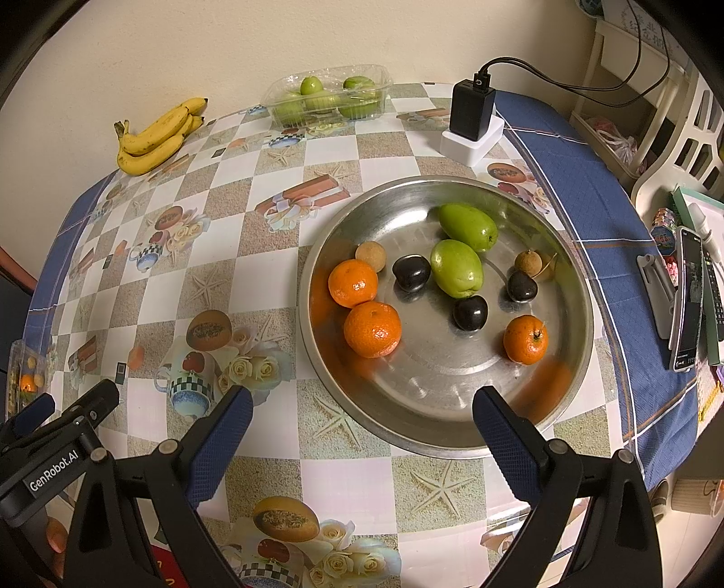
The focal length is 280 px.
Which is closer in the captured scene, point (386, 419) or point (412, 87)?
point (386, 419)

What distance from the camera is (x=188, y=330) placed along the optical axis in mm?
231

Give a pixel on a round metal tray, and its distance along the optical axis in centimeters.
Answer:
[452, 434], 16.4 centimeters

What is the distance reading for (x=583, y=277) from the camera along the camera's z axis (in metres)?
0.181

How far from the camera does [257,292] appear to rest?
239 mm

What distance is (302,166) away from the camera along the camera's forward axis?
0.984 feet

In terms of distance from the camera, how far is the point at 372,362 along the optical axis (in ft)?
0.670

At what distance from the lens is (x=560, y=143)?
1.000ft

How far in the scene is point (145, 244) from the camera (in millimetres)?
287

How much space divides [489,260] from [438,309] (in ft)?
0.235

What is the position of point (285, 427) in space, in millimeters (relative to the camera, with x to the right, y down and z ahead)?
(-57, 88, 192)

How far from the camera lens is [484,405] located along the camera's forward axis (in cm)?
9.4

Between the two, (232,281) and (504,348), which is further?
(232,281)

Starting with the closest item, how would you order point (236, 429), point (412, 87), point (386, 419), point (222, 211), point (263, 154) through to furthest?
point (236, 429), point (386, 419), point (222, 211), point (263, 154), point (412, 87)

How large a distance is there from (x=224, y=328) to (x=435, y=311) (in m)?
0.183

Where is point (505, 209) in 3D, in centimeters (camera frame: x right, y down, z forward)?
(13.7, -9.7, 22.6)

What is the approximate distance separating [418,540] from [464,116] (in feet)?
1.310

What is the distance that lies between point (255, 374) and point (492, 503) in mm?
212
